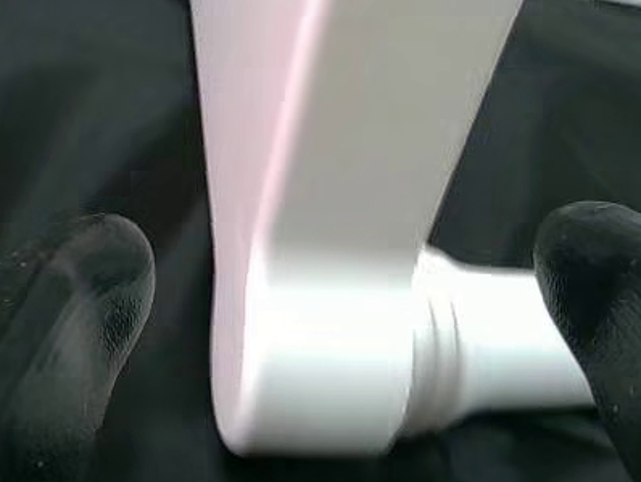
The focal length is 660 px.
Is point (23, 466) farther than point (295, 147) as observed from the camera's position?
No

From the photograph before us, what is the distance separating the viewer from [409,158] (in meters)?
0.128

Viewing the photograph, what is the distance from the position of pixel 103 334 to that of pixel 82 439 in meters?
0.013

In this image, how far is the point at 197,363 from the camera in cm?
15.7

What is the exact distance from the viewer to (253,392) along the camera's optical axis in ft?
0.457

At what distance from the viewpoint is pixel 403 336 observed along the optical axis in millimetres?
143

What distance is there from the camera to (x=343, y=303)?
0.142 metres

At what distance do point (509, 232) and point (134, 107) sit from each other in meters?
0.148

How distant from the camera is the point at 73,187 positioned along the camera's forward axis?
200 millimetres

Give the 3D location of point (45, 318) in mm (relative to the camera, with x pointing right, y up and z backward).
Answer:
(-29, -8, -67)

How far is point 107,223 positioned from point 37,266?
0.019m

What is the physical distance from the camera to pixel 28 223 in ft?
0.600

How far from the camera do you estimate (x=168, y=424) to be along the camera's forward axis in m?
0.140

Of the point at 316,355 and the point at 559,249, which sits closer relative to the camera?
the point at 559,249

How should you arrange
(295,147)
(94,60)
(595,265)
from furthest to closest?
(94,60), (295,147), (595,265)

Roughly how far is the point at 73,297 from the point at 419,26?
7.4 centimetres

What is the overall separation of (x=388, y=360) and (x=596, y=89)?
0.276 m

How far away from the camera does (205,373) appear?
6.13 inches

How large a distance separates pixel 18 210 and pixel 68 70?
0.338ft

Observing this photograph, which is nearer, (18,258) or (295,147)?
(18,258)

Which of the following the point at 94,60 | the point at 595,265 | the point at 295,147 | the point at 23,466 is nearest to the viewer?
the point at 23,466

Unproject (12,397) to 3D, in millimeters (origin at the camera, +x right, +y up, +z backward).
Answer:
(-29, -15, -61)

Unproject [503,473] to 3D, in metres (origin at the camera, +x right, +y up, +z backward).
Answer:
(0.041, -0.052, -0.153)
